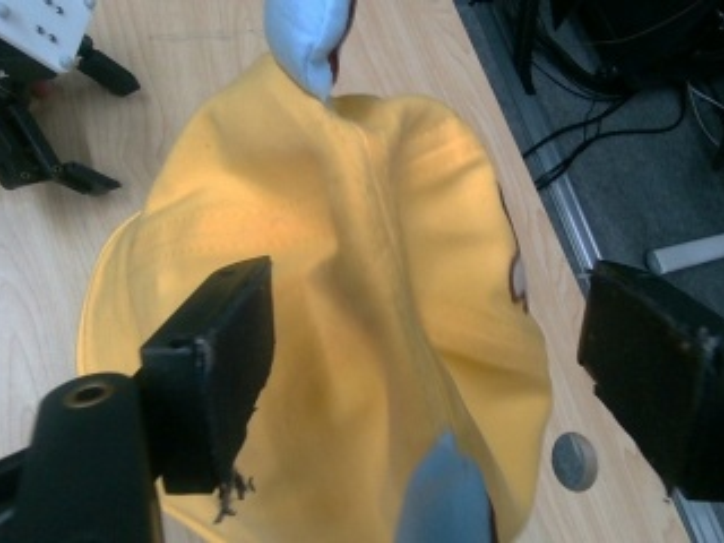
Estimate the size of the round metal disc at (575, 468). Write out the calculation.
Physical size ~ 5.0 cm
Edges: (575, 433), (575, 492)
Size in the image = 492 - 433 = 59 px
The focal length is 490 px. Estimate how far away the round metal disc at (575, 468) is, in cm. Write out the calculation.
Depth = focal length * physical size / size in the image = 490 * 5.0 / 59 = 41.5 cm
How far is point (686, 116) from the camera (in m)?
1.66
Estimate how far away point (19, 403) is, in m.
0.32
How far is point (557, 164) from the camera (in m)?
1.39
